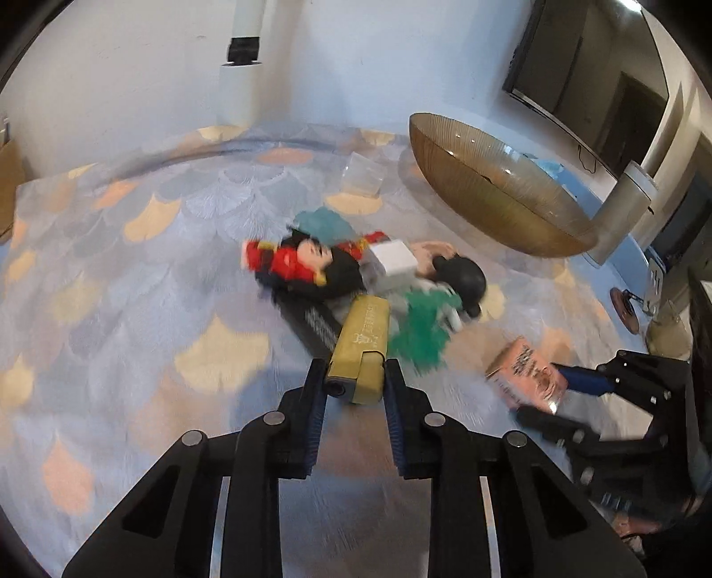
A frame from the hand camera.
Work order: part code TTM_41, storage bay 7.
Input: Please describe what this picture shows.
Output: A black gripper is holding a gold-coloured case over a table covered with a scale-patterned cloth, with a pile of small toys and a large bowl beyond it and another black gripper with a pink box on the right.
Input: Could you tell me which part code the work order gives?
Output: The part code is TTM_41.
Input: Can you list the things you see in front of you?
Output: I see a gold-coloured rectangular case, a pile of small toys, a small white box, a pink box, a large brownish bowl, a patterned cloth, a dark screen and black gripper parts.
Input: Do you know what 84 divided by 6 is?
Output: It is 14.
Input: How wide should I open the fingers to get around the gold-coloured rectangular case at (363, 343), in millimeters? Number only.
Output: 23
